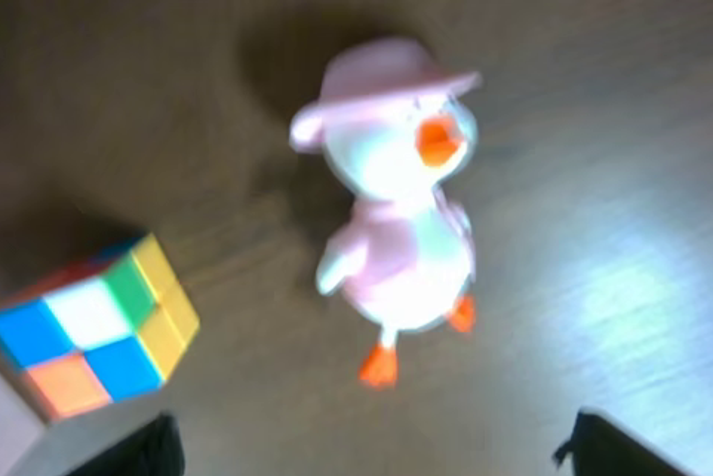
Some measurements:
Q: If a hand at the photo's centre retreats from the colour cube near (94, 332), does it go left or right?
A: right
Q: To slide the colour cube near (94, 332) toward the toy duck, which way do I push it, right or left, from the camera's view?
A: right
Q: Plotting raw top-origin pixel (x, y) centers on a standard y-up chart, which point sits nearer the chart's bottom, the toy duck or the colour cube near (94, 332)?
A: the toy duck
